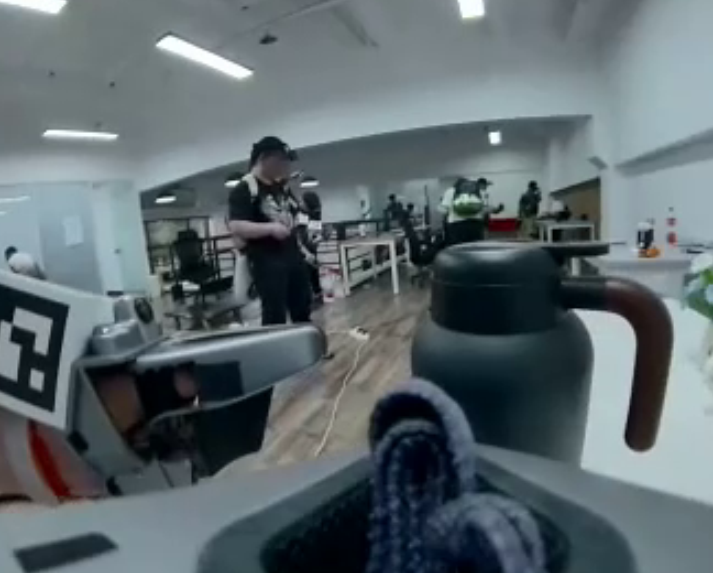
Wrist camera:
> Need depth of the spot at pixel (423, 69) from the camera. No need to be exact. Don't use digits.
Three hundred eighty-four centimetres.
> Say the depth of the spot at pixel (181, 20). No need to be exact. Don't use digits.
Three hundred twenty-five centimetres.
> Based on this photo, what's the distance between the spot at pixel (401, 45) and the spot at pixel (337, 49)? No need to be exact. Don't use digits.
Ninety-one centimetres.
> Where along the depth axis is the spot at pixel (410, 56), counting from the camera? No need to be exact. Don't use digits.
Three hundred eighty-five centimetres.
> please estimate depth for the spot at pixel (315, 375)
No need to be exact. Don't use digits.
Two hundred twenty-eight centimetres.
> Tell me how far into the scene the spot at pixel (337, 49) sits, measured from the camera. No need to be exact. Don't use digits.
Four hundred twelve centimetres.
> How far does the spot at pixel (401, 45) lie from the point of view of this shot? No need to be exact. Don't use digits.
Three hundred eighty-three centimetres.
